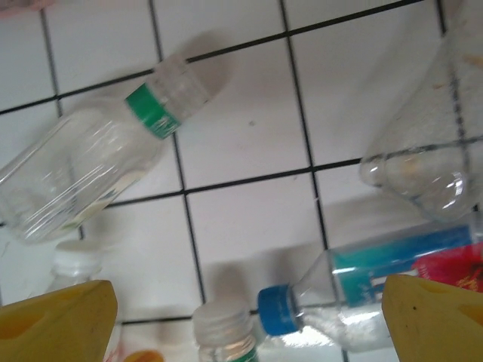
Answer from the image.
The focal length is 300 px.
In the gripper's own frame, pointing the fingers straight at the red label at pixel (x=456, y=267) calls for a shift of 11 cm right and 3 cm down.
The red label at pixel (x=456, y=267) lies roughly 12 cm from the fingertips.
